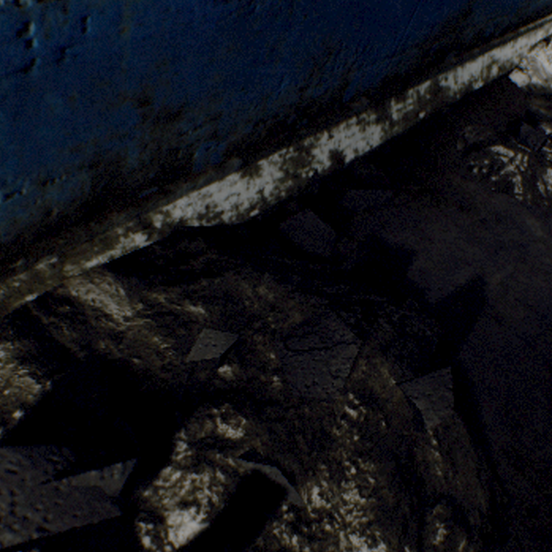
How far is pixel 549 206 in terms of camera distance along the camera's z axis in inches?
73.4

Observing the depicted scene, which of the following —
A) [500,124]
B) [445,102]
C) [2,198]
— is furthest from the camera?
[500,124]

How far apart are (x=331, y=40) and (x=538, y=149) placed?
1188 millimetres

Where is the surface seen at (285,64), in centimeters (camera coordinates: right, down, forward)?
(3, -46, 116)

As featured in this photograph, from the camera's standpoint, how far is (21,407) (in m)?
0.92

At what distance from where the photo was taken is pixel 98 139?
0.92 metres

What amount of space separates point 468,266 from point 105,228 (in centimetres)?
105

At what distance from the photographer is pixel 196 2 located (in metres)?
0.86

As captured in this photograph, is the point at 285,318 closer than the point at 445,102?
Yes

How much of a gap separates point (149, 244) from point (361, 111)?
2.75 ft

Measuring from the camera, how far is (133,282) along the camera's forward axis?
110cm

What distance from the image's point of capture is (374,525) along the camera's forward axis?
940mm

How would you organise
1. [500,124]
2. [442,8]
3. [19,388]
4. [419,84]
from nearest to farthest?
[19,388]
[442,8]
[419,84]
[500,124]

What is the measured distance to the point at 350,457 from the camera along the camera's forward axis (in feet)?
3.25

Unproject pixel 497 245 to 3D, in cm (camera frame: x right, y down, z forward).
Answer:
(75, -10, 164)

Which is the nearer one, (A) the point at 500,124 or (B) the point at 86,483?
(B) the point at 86,483

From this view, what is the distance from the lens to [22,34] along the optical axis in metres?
0.70

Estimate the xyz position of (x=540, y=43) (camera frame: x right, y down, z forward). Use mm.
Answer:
(1391, -1206, 2577)

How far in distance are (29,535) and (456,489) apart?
0.78 m

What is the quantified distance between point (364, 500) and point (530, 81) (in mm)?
2333

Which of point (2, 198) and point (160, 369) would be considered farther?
point (160, 369)

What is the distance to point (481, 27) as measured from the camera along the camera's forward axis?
1.97 m

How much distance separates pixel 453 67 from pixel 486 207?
0.62 metres
